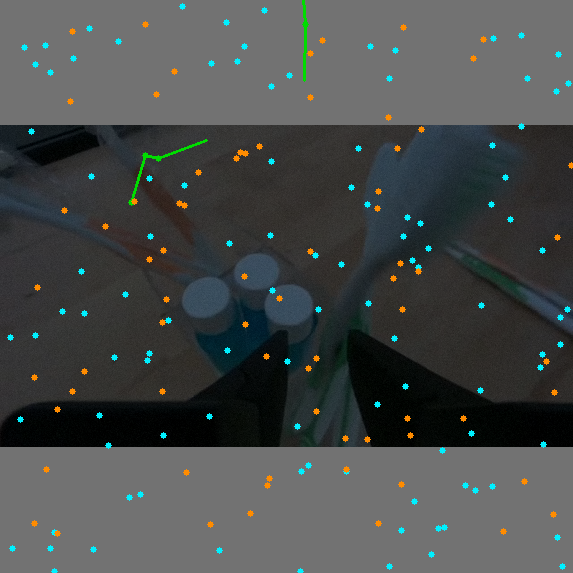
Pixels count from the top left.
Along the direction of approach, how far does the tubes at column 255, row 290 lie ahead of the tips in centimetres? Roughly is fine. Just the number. 3
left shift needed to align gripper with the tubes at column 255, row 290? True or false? True.
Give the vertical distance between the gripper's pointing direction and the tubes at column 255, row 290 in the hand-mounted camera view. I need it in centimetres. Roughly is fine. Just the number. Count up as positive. 1
